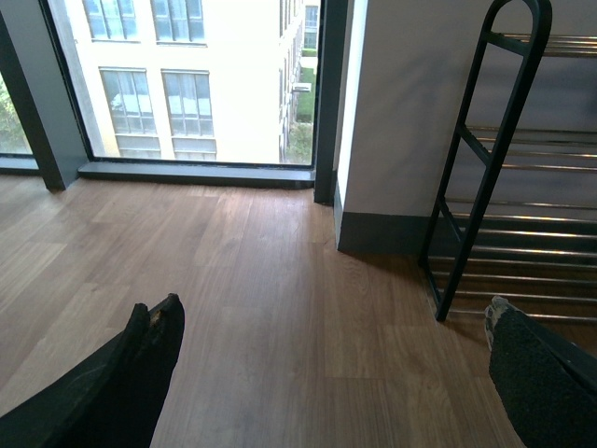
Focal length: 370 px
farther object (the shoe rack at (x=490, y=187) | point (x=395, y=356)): point (x=395, y=356)
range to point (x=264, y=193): 1229 millimeters
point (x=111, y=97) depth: 1261 millimeters
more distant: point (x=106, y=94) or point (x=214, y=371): point (x=106, y=94)
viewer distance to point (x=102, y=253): 938 millimeters
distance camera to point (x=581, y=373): 69 millimeters
